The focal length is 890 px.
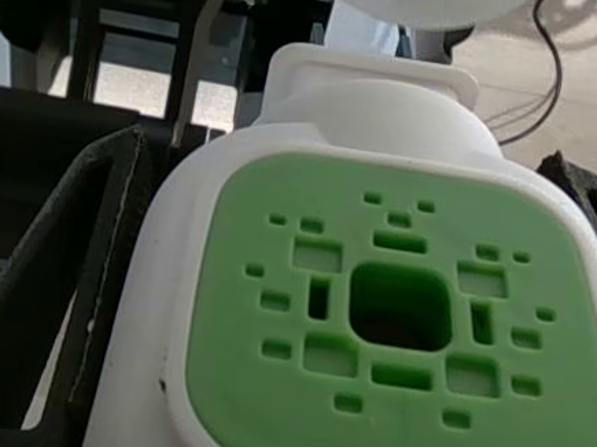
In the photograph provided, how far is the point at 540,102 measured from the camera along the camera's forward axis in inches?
49.66

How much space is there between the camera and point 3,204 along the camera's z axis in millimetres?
368

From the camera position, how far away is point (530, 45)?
120.0 cm

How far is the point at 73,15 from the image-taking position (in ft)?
2.909

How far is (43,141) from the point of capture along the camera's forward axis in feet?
1.365
